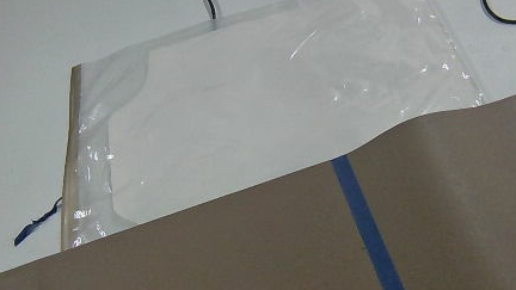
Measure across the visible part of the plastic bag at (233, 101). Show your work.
Actual size ≈ 37.7 cm
Edge pixels: (67, 158), (446, 29)
Apparent size = sqrt((446 - 67)^2 + (158 - 29)^2) = 400 px
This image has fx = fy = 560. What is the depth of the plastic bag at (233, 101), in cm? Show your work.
Depth = focal length * actual size / apparent size = 560 * 37.7 / 400 = 52.8 cm
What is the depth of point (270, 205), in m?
0.330
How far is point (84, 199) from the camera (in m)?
0.493
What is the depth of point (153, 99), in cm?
54.3
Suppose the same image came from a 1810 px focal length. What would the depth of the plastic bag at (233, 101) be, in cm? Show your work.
Depth = focal length * actual size / apparent size = 1810 * 37.7 / 400 = 170.6 cm
